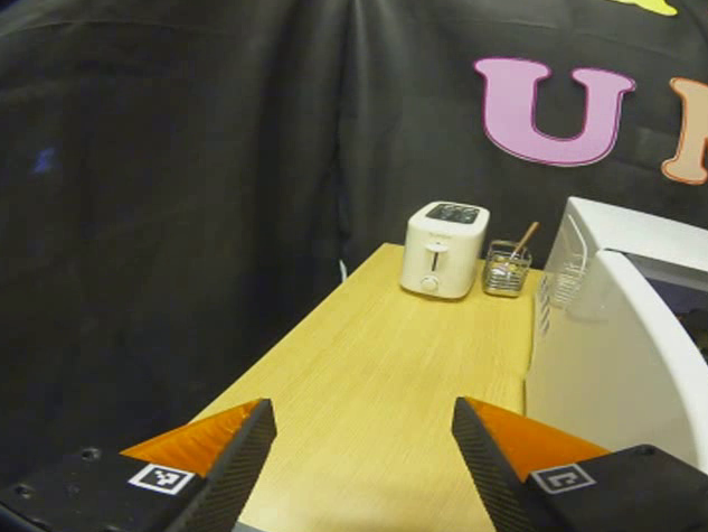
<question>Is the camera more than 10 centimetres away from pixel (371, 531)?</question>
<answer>yes</answer>
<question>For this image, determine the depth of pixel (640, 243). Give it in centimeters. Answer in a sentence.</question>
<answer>The depth of pixel (640, 243) is 29.3 centimetres.</answer>
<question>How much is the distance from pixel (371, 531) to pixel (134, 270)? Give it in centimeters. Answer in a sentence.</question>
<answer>The distance from pixel (371, 531) to pixel (134, 270) is 45.3 centimetres.</answer>
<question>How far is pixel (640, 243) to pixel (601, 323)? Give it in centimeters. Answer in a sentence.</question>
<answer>In the real scene, pixel (640, 243) and pixel (601, 323) are separated by 14.2 centimetres, point to point.</answer>
